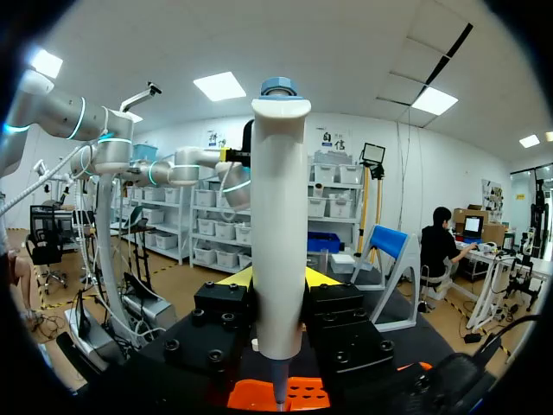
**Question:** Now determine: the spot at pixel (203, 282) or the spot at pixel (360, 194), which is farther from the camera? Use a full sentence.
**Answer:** For the spot at pixel (203, 282) versus the spot at pixel (360, 194), the deeper object is the spot at pixel (360, 194).

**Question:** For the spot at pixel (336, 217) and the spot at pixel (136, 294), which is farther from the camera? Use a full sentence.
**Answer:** Given the spot at pixel (336, 217) and the spot at pixel (136, 294), the farther one from the lens is the spot at pixel (336, 217).

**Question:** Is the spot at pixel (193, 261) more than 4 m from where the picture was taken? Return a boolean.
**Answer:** False

